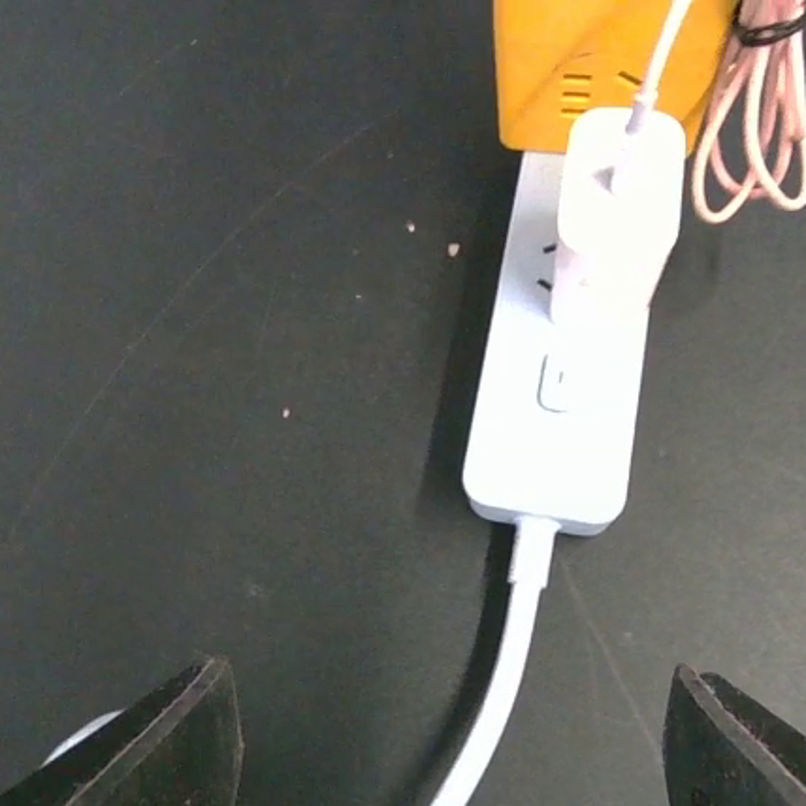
<question>Tapping the white power strip at 569,403 on its left edge sends it which way, away from the centre or toward the centre of the image?</question>
<answer>Away from the centre</answer>
<question>If the camera rolled a full turn around its lens axis, which side of the image would the white power strip at 569,403 be on, right or left?</question>
<answer>Right</answer>
